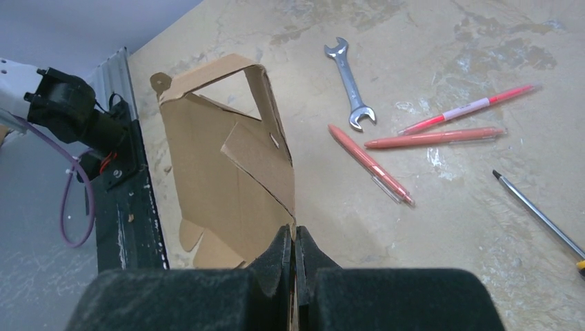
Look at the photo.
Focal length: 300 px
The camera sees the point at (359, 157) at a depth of 35.7 centimetres.
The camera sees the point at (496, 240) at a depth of 27.5 centimetres.
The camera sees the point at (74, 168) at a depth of 56.8 centimetres.
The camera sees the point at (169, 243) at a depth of 41.8 centimetres.
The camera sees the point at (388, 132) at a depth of 36.3 centimetres.
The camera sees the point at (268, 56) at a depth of 50.8 centimetres.
